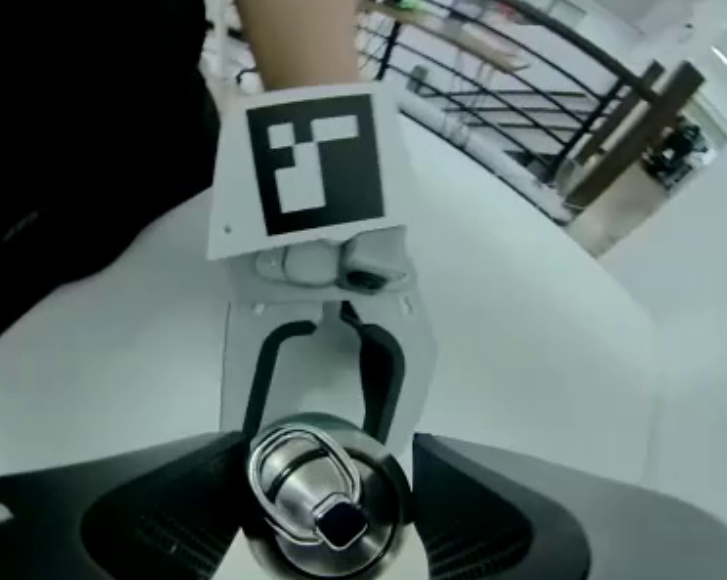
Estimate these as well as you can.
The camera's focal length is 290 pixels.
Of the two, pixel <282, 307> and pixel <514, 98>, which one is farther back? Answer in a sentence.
Of the pair pixel <282, 307> and pixel <514, 98>, the one farther out is pixel <514, 98>.

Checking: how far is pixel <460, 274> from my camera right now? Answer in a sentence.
The z-distance from the camera to pixel <460, 274> is 0.307 meters.

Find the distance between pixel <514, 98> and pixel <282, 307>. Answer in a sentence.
A straight line from pixel <514, 98> to pixel <282, 307> would be 2.521 meters long.

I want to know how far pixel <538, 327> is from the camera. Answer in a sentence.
The camera sees pixel <538, 327> at a depth of 0.304 meters.

